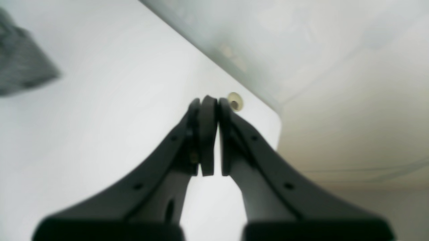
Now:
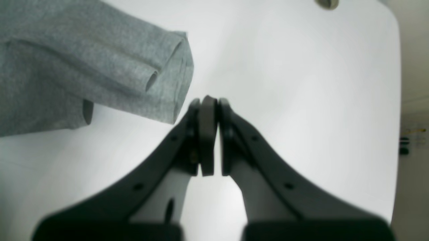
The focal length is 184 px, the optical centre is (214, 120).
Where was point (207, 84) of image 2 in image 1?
[134, 154]
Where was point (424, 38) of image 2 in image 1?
[298, 138]
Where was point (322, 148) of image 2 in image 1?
[212, 213]
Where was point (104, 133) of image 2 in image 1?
[26, 185]
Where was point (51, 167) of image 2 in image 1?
out of view
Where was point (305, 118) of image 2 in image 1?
[204, 189]
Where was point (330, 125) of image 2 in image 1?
[221, 196]
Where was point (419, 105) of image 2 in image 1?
hidden
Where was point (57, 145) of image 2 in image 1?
out of view
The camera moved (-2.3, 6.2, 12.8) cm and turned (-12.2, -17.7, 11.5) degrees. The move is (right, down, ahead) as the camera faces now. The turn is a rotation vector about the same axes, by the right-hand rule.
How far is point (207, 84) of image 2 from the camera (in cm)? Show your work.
Match in image 1: (134, 154)
Lens distortion: small
With the camera's turn undone = (134, 154) rotated by (12.2, 17.7, -11.5) degrees = (200, 122)
Disparity in y = 122 − 84 = 38 px
Pixels from centre = 122 − 120 = 2 px
Depth = (focal length × move down − pixels from centre × move ahead) / disparity = (184 × 6.2 − 2 × 12.8) / 38 = (1140.8 − 25.6) / 38 = 1115.2 / 38 = 29.3 cm
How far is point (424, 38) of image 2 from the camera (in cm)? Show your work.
Match in image 1: (298, 138)
Lens distortion: too large to triangulate
Depth ≈ 51.2 cm
